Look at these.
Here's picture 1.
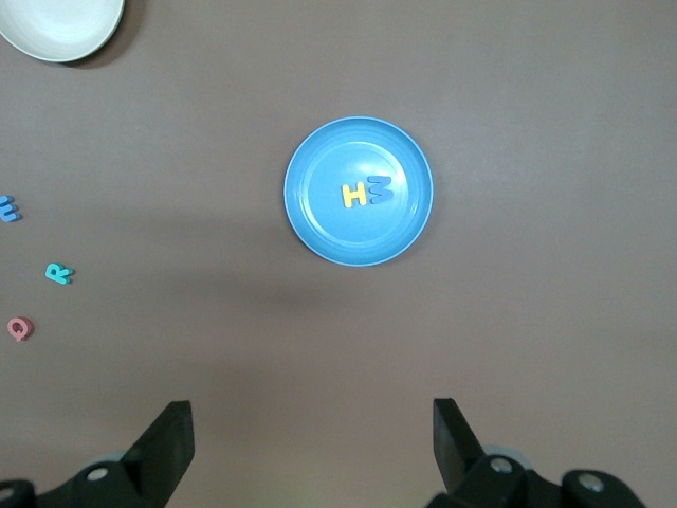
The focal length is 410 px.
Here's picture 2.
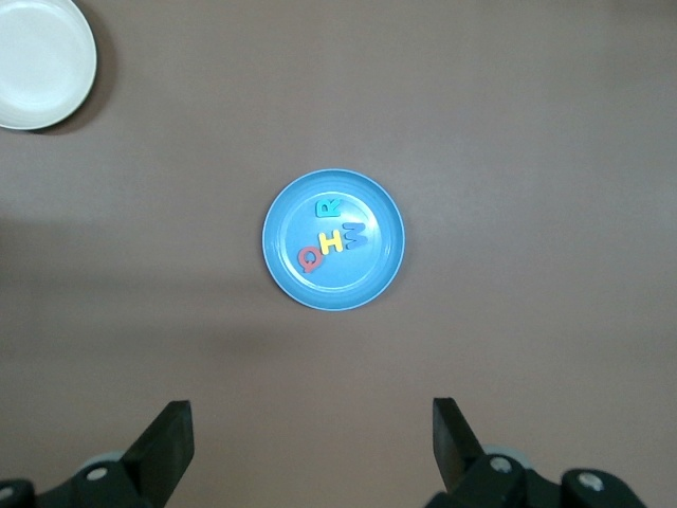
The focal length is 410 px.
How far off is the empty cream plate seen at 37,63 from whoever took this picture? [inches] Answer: 22.1 in.
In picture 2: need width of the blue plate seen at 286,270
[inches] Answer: 7.9 in.
